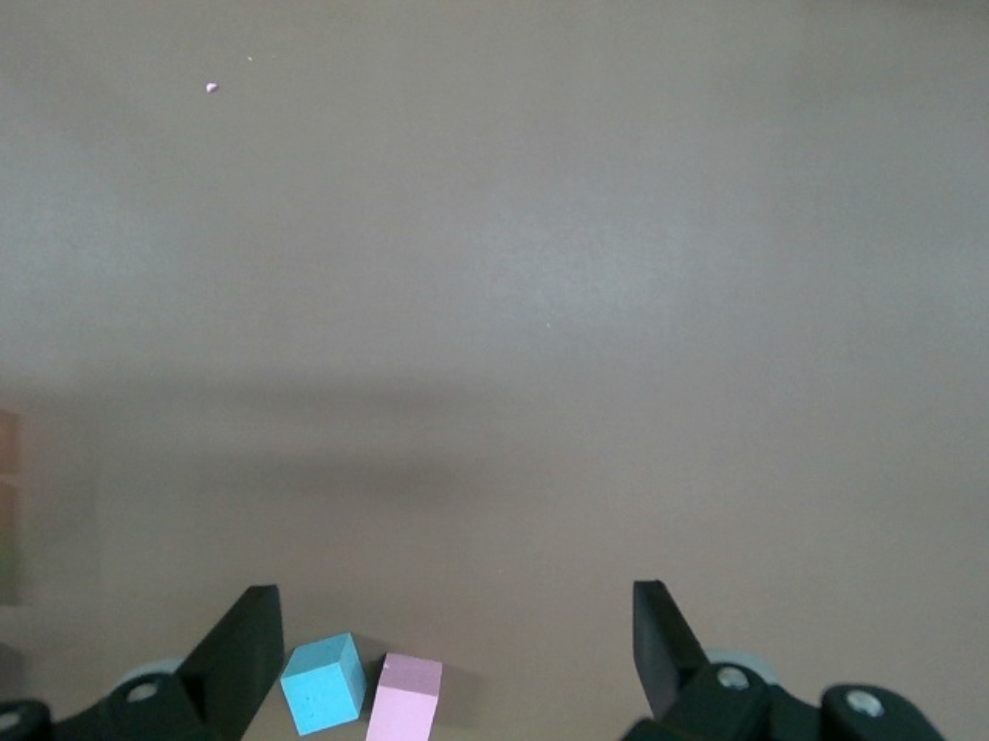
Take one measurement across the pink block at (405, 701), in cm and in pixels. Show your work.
Actual size: about 5.8 cm
Opposite edges: (376, 695), (435, 707)
Apparent size = sqrt((435 - 376)^2 + (707 - 695)^2) = 60 px
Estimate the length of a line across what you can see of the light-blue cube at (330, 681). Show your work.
Actual size: about 7.6 cm
Opposite edges: (284, 695), (362, 672)
Apparent size = sqrt((362 - 284)^2 + (695 - 672)^2) = 81 px
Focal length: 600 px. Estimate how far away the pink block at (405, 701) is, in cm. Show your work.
Depth = focal length * actual size / apparent size = 600 * 5.8 / 60 = 58.0 cm
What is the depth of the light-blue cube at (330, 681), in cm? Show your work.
Depth = focal length * actual size / apparent size = 600 * 7.6 / 81 = 56.3 cm
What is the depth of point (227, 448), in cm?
59.7
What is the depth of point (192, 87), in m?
0.565
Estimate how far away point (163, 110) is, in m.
0.566
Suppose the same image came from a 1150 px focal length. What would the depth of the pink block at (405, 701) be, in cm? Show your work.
Depth = focal length * actual size / apparent size = 1150 * 5.8 / 60 = 111.2 cm
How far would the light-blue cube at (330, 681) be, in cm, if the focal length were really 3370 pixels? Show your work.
Depth = focal length * actual size / apparent size = 3370 * 7.6 / 81 = 316.2 cm
